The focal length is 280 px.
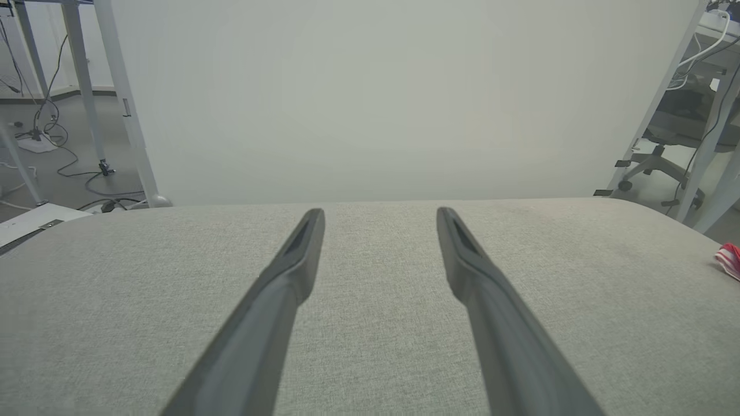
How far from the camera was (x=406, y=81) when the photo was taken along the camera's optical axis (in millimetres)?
539

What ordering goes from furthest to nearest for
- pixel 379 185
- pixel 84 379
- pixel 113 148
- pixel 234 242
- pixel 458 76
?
pixel 113 148
pixel 379 185
pixel 458 76
pixel 234 242
pixel 84 379

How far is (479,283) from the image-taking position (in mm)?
77

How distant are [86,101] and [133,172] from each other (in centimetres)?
30.1

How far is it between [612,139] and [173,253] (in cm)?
89.9

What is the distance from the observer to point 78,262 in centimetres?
26.5

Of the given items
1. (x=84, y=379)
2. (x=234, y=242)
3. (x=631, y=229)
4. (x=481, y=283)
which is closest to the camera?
(x=481, y=283)

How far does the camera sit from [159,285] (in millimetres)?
247

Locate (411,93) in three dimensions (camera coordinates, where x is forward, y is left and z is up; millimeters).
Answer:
(552, -81, 207)

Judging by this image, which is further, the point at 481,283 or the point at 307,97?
the point at 307,97

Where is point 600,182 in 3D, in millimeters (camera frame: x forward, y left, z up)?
(730, -608, 43)

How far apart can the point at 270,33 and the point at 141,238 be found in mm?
376

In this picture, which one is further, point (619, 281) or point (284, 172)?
point (284, 172)

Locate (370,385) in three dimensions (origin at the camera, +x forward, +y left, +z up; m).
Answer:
(0.192, 0.000, -0.128)

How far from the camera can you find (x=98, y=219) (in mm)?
340

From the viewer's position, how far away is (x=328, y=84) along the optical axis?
0.524m

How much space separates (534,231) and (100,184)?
1.384 m

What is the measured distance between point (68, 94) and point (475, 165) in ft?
9.563

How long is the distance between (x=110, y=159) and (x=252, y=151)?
111.0cm

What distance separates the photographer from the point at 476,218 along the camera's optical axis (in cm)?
41.5

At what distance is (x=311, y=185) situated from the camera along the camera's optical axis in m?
0.620

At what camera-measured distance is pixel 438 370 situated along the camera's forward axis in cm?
20.5
